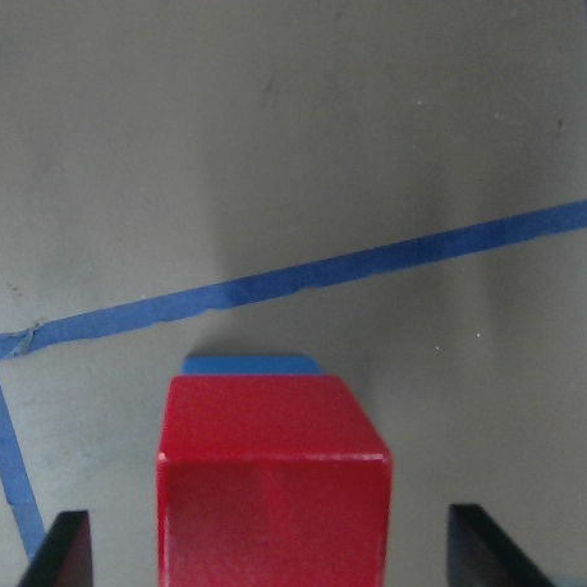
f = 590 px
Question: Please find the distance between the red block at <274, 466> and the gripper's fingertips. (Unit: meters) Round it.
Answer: 0.03 metres

